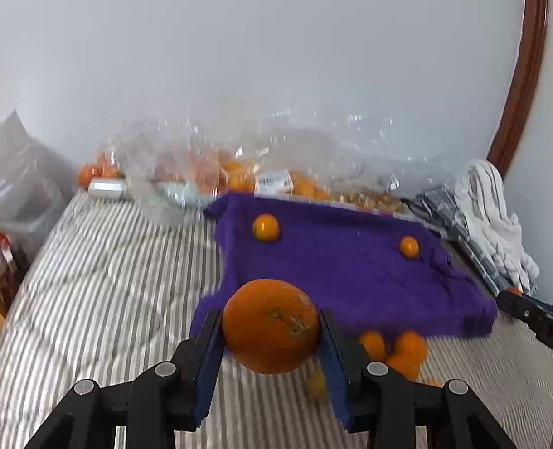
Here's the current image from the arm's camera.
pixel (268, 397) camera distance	194mm.
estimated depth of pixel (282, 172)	455mm.
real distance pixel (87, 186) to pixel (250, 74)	323mm.
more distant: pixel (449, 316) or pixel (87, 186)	Pixel (87, 186).
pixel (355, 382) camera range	68mm.
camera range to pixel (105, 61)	354mm.
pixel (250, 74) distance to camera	430mm.
